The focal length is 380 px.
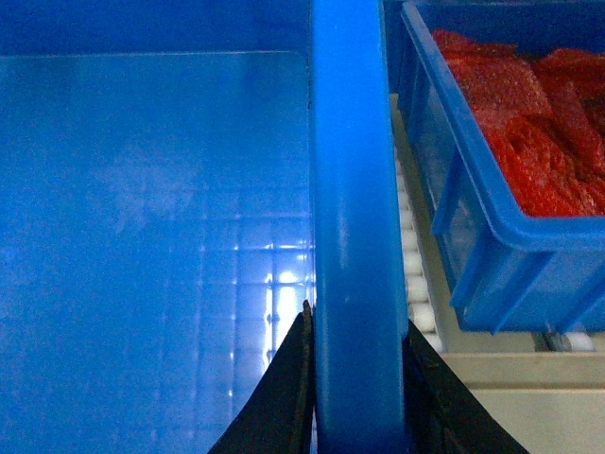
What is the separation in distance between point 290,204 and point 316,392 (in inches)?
7.21

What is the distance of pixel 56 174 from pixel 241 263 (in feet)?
0.491

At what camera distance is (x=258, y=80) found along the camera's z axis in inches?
10.79

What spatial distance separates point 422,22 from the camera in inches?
17.96

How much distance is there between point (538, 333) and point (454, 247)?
12.1cm

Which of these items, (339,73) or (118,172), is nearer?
(339,73)

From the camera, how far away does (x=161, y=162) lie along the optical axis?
25.9cm

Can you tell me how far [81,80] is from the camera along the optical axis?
280mm

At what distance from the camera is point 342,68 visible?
0.082 meters

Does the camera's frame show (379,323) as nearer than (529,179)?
Yes

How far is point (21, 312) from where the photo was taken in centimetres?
23.1

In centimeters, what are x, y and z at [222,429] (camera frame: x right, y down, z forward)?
(-5.3, 12.0, 22.9)

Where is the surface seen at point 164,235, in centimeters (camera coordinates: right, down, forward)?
(-9.1, 0.2, 23.7)

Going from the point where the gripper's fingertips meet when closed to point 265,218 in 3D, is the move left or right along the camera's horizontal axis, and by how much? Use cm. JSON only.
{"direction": "left", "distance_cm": 3.7}

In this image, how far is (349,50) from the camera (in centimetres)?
8.2

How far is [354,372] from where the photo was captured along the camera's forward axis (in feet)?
0.234

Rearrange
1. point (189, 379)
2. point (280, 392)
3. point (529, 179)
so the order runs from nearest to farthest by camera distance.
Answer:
point (280, 392), point (189, 379), point (529, 179)

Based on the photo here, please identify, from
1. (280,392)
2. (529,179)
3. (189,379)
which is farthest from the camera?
(529,179)

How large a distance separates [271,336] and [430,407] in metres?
0.169

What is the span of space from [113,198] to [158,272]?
0.066 metres

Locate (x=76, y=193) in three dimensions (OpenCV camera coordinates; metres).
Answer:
(-0.159, -0.027, 0.256)

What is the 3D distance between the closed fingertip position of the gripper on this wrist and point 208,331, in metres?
0.138

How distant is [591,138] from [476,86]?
15.1 cm

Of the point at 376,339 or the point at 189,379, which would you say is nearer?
the point at 376,339

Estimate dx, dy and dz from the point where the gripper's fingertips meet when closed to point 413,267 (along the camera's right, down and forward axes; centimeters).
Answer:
(11.0, 1.6, 33.2)

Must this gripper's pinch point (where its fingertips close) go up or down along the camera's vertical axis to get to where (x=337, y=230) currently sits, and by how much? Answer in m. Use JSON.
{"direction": "up", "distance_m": 0.023}

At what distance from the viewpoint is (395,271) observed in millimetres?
73
